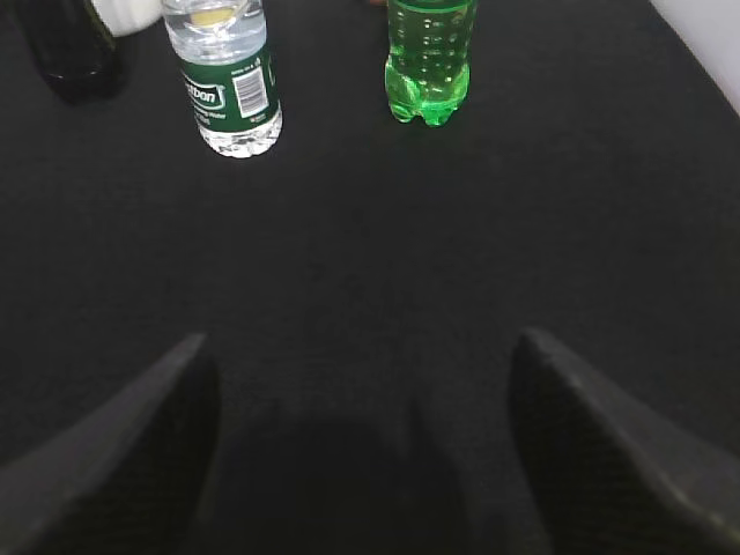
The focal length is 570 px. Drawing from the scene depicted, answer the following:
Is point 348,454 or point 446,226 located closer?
point 348,454

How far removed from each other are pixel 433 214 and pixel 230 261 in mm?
122

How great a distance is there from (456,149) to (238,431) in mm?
221

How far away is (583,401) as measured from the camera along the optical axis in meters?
0.088

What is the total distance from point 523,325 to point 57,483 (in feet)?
0.838

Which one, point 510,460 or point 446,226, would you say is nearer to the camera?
point 510,460

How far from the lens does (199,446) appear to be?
10.3 centimetres

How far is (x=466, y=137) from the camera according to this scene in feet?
1.249

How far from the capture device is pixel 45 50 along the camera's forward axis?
0.366 m

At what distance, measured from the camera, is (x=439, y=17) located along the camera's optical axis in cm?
33.6

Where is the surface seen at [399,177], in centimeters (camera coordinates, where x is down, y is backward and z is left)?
(-5.0, -36.0, -1.7)

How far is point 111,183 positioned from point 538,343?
324 millimetres

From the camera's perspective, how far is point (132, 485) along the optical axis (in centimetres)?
8.0

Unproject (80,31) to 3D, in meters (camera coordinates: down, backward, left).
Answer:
(-0.144, -0.367, 0.187)

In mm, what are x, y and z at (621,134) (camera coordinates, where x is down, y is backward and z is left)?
(-81, -380, -165)

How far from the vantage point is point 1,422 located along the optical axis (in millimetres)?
267

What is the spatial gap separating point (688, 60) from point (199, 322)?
1.289 feet

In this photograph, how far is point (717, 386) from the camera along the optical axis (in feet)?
0.907

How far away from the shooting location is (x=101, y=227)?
1.103ft

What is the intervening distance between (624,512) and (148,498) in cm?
6.7

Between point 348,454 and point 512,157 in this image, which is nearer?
point 348,454
